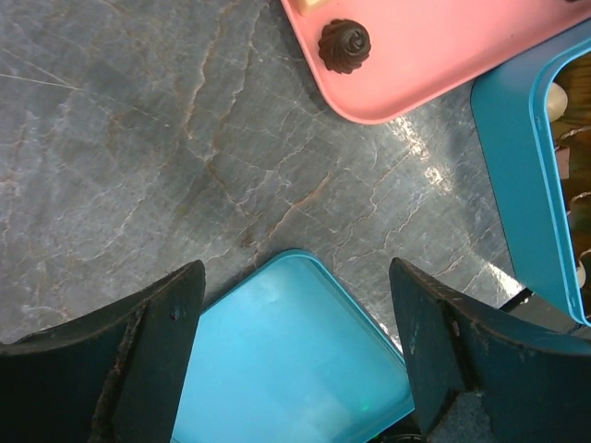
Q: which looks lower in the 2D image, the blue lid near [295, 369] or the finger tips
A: the blue lid near [295, 369]
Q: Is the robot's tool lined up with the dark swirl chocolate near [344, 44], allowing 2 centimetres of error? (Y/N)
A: N
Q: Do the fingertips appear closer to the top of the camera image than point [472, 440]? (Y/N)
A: Y
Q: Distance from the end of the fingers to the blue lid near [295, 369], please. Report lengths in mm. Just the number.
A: 166
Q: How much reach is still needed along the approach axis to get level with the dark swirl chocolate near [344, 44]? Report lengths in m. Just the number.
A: 0.118
